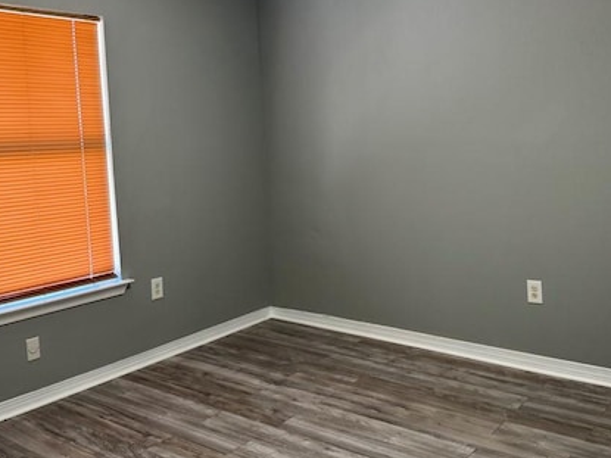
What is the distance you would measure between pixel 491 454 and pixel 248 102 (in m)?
2.67

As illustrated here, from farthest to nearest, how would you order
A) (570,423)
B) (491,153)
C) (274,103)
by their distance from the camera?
(274,103) → (491,153) → (570,423)

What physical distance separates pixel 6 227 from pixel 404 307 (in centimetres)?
220

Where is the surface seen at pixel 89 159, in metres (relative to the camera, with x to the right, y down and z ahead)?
(-1.15, -0.37, 3.51)

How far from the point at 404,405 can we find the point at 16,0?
105 inches

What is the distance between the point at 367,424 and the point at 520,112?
173 centimetres

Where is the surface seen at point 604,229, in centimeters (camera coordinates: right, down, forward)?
(146, 0, 311)

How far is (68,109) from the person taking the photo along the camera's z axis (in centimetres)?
339

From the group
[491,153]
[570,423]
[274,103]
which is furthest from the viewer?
[274,103]

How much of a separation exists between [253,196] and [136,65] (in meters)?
1.21

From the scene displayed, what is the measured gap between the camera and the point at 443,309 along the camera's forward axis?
3742 mm

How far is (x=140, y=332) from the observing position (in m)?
3.79

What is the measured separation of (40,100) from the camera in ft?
10.7

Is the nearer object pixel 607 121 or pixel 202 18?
pixel 607 121

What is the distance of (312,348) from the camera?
13.0ft

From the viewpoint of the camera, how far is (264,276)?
178 inches

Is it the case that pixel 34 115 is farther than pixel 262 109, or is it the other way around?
pixel 262 109

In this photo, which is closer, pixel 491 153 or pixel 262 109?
pixel 491 153

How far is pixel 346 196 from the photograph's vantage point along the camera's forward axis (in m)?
4.08

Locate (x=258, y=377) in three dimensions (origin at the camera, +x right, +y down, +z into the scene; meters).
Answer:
(-0.25, 0.79, 3.55)

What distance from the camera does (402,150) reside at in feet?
12.4

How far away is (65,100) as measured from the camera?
3371 mm

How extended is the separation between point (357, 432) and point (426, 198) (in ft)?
4.66
